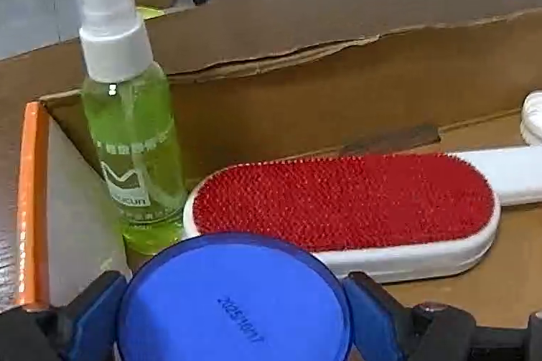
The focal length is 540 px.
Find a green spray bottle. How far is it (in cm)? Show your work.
Pixel: (124, 88)
Edges: (85, 111), (168, 90)
Apparent size = sqrt((168 - 85)**2 + (111 - 90)**2) = 86 px
Real size ~ 3.0 cm
Distance from the camera = focal length * real size / apparent size = 540 * 3.0 / 86 = 18.8 cm
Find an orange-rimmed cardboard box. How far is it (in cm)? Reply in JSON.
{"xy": [283, 74], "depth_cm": 22.6}
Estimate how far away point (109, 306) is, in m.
0.13
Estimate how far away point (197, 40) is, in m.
0.35
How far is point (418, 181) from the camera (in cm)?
21.2
